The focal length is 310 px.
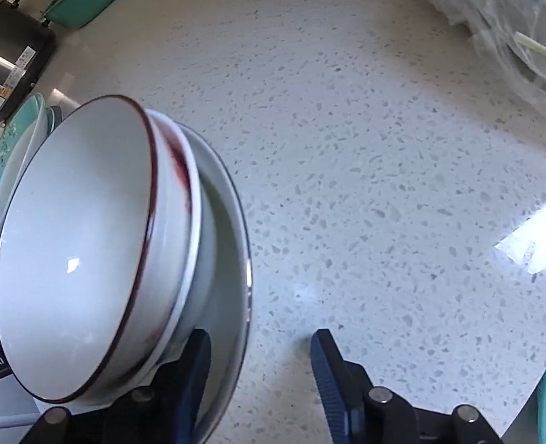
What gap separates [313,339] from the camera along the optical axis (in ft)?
0.377

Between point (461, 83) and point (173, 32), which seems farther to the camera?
point (173, 32)

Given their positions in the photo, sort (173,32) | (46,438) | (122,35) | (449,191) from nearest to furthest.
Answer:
(46,438), (449,191), (173,32), (122,35)

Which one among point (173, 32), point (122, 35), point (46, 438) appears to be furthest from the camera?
point (122, 35)

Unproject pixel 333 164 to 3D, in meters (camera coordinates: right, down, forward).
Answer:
(0.030, -0.029, 0.147)

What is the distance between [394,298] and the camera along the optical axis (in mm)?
119

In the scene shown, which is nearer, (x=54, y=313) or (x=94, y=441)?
(x=94, y=441)

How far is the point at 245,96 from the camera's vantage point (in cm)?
18.3

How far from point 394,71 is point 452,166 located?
0.216 ft

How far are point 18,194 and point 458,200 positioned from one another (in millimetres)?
218

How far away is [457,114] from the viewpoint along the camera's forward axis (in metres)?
0.130

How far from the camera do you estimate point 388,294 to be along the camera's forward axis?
12.0 centimetres

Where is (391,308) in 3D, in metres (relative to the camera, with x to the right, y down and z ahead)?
(0.050, 0.035, 0.118)

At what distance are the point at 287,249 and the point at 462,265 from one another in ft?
0.265

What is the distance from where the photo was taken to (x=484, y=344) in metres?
0.098

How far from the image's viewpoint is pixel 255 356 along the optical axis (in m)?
0.133

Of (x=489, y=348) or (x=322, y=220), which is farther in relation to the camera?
(x=322, y=220)

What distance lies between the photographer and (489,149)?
12.0cm

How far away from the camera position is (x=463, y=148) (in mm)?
125

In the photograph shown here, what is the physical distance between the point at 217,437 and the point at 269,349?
0.058m

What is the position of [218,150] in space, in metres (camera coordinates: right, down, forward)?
(-0.032, -0.043, 0.176)

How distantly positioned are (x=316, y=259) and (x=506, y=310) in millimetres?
92

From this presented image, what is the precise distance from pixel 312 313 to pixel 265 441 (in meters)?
0.067
